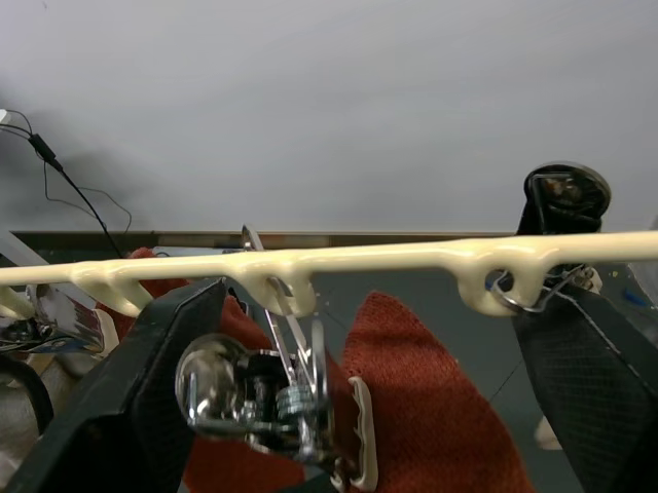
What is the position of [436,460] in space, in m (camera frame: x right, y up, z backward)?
(0.028, -0.057, -0.106)

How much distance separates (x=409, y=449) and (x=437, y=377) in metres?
0.021

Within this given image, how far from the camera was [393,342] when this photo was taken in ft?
0.419

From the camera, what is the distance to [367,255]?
79 mm

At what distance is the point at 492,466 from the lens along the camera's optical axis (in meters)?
0.103

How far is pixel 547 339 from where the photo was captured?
8.2 centimetres

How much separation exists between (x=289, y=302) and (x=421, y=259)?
2.9cm

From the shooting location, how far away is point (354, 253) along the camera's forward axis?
0.079 meters

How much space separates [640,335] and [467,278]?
1.15 inches

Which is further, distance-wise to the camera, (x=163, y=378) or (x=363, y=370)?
(x=363, y=370)

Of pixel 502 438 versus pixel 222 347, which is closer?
pixel 222 347

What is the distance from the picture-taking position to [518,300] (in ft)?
0.260

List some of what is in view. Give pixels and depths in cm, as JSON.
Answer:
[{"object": "metal clip", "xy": [293, 395], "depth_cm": 6.9}]

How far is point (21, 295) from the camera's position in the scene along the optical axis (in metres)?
0.113

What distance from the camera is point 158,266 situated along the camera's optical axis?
9.1 centimetres

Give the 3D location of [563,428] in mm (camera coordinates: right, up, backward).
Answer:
(45, -35, -77)

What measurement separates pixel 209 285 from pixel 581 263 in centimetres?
7.6
